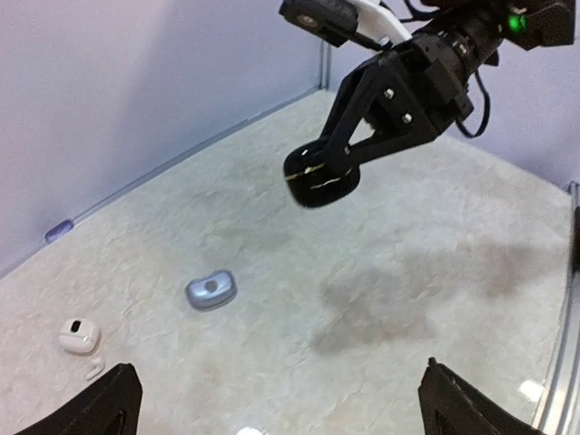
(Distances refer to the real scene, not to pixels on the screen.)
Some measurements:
The segment joining pixel (55, 271) and pixel (295, 349) has a length of 377 mm.
The estimated depth of pixel (51, 149) from the camera is 447 mm.
Of pixel (346, 119) and pixel (295, 349), nearest the camera position is pixel (346, 119).
